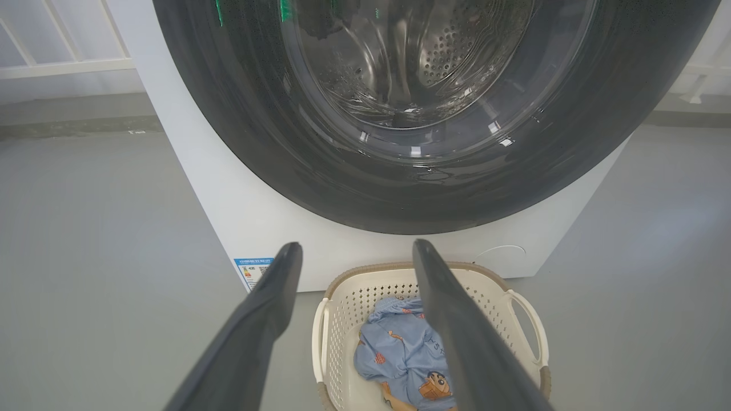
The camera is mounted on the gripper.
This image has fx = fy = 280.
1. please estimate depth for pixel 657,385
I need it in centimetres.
43.8
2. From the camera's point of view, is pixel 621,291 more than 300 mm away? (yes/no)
Yes
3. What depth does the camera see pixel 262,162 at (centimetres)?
31.9
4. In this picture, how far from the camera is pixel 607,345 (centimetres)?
48.9
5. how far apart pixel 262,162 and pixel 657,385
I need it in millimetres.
705
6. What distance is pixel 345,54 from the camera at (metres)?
0.320
